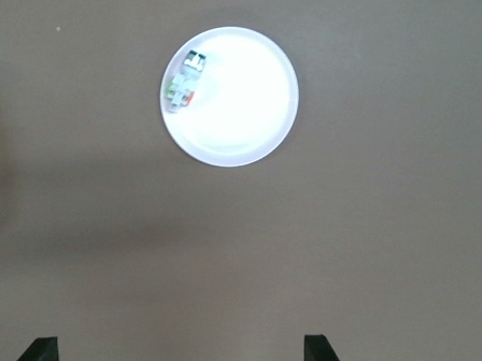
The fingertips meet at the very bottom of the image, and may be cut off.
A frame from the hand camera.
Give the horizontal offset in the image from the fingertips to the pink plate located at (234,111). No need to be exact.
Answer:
0.05 m to the right
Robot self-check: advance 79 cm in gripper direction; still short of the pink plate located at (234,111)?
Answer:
nope
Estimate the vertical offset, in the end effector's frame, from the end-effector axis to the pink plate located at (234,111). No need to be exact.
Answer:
0.12 m up
